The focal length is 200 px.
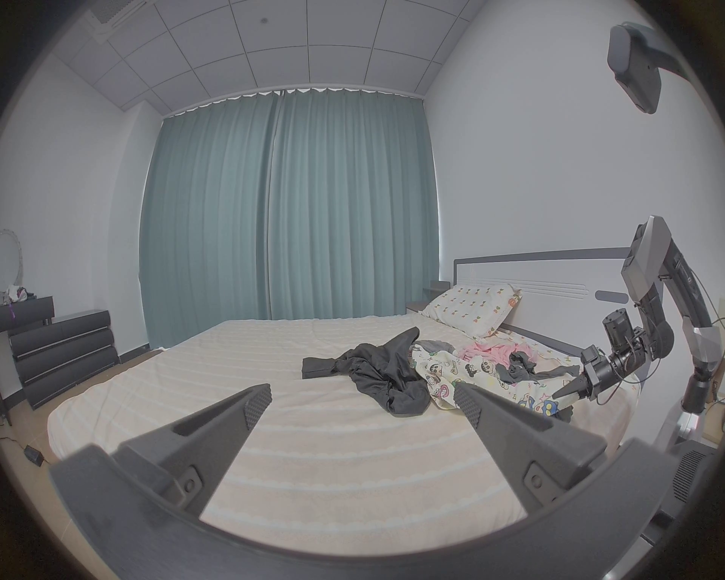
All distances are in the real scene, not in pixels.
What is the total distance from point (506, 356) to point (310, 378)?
2.384 feet

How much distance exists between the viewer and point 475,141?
1.15 meters

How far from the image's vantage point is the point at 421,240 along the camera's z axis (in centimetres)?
192.0

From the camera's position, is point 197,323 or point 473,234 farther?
point 197,323

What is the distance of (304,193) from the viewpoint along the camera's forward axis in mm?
1671

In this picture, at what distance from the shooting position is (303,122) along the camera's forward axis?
1597 mm

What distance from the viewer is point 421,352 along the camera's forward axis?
2.038 feet

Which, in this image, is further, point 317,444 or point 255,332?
point 255,332

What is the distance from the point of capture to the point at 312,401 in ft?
1.66

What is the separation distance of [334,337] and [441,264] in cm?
136.5

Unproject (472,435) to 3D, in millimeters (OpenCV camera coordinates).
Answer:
(251, 327, 339)

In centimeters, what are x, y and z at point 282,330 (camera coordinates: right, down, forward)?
(-50.0, 26.4, 118.6)

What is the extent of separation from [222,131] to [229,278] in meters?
1.63

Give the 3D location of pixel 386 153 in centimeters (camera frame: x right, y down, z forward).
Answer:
(25.8, -140.4, 175.5)

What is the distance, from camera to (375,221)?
179.8 cm

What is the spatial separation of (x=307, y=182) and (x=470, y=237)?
59.74 inches

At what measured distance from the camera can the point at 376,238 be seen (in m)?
1.81

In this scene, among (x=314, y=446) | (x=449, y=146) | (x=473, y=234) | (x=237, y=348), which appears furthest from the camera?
(x=449, y=146)

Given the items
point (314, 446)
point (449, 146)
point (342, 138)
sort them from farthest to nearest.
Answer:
point (342, 138)
point (449, 146)
point (314, 446)

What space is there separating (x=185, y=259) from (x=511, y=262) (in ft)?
8.89

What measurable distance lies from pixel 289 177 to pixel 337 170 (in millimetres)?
459

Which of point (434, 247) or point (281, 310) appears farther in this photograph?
point (434, 247)

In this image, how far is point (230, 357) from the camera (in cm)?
76.0
